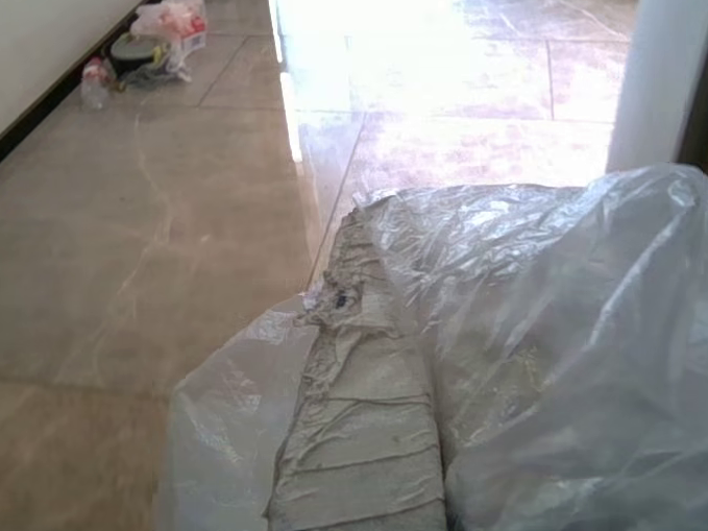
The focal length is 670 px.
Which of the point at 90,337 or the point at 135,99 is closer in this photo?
the point at 90,337

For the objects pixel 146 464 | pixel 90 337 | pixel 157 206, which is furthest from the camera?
pixel 157 206

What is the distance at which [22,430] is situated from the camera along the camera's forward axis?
0.922 m

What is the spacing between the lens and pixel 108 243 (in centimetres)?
121.7

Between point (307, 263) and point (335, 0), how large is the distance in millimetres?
1201

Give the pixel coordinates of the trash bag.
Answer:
[624, 368]

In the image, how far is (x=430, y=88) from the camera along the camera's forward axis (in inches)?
62.49

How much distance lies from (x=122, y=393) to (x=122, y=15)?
1342mm

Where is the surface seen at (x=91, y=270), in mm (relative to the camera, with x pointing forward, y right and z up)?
(1165, -456, -9)

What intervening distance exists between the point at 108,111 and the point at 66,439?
0.932 meters

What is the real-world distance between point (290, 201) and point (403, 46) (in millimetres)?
712

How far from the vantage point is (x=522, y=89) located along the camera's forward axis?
5.123 feet

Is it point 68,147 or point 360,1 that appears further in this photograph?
point 360,1

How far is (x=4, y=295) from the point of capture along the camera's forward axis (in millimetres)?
1131

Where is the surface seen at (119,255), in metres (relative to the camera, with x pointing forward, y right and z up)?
(1.190, -0.416, 0.019)

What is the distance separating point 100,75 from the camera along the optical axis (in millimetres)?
1633

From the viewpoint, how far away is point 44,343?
3.418ft

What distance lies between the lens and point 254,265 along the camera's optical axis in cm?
114.9
